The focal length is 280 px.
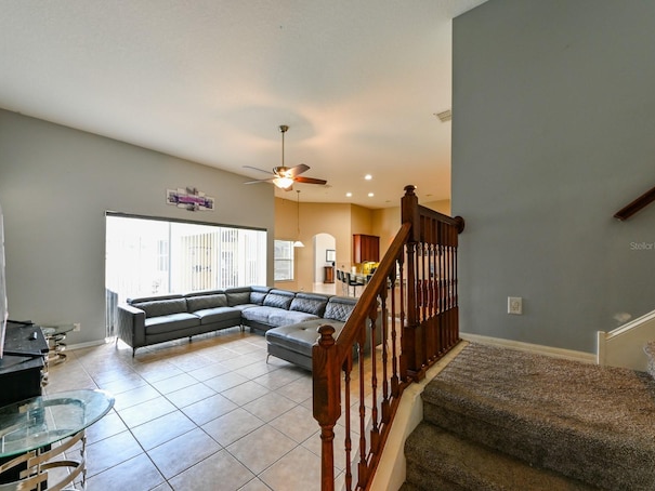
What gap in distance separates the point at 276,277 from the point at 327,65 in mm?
6868

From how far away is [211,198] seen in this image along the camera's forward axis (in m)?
5.88

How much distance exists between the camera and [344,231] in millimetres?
9772

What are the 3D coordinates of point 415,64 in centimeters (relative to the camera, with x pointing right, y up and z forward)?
(87, 180, 279)

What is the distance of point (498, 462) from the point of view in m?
1.19

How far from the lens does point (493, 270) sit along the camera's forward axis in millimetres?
1980

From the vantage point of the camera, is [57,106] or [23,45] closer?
[23,45]

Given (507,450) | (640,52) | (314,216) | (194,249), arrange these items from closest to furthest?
1. (507,450)
2. (640,52)
3. (194,249)
4. (314,216)

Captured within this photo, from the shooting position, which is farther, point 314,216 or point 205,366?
point 314,216

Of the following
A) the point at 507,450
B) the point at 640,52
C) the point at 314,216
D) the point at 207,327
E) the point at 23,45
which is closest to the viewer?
the point at 507,450

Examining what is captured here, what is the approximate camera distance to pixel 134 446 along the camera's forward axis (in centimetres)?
205

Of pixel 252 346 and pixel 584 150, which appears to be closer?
pixel 584 150

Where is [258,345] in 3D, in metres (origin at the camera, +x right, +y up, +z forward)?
(-1.08, -1.56, 4.38)

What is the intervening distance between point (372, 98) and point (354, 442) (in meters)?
3.52

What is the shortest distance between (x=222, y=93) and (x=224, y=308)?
11.5 feet

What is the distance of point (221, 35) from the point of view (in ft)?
7.80

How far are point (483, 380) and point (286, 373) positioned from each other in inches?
93.9

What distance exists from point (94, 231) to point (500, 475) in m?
5.47

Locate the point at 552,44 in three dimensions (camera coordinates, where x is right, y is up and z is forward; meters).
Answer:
(1.46, 1.31, 1.84)

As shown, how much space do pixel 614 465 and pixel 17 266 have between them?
18.9 ft

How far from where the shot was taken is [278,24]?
2287 mm

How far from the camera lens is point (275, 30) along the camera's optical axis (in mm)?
2351

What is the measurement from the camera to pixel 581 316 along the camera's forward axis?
5.62 ft
